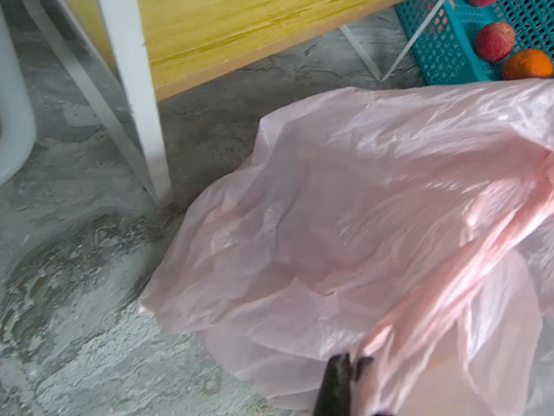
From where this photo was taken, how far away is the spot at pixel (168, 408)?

29.6 cm.

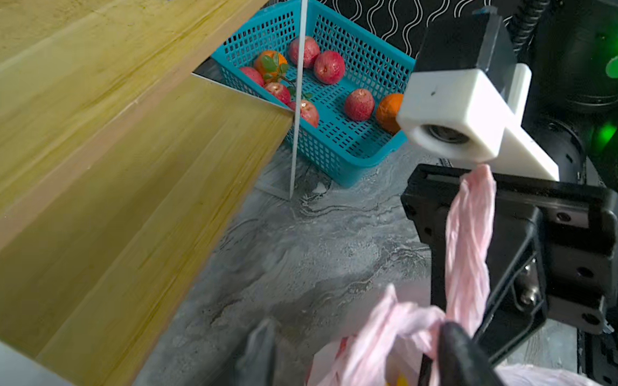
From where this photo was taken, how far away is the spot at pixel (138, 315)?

29.1 cm.

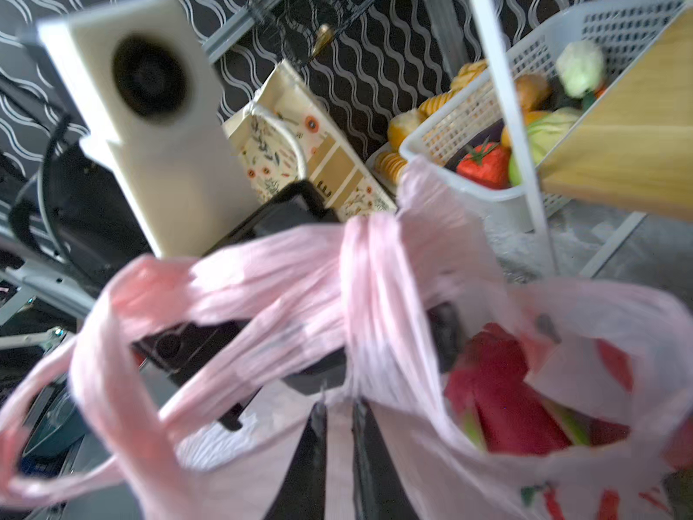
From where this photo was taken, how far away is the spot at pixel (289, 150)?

46.6 cm.

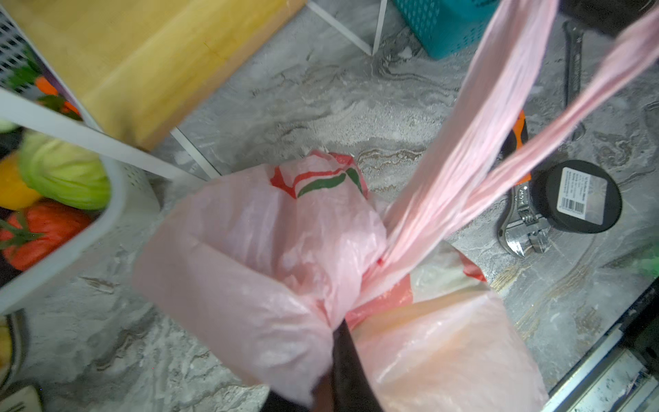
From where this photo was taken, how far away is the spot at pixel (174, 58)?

17.1 cm.

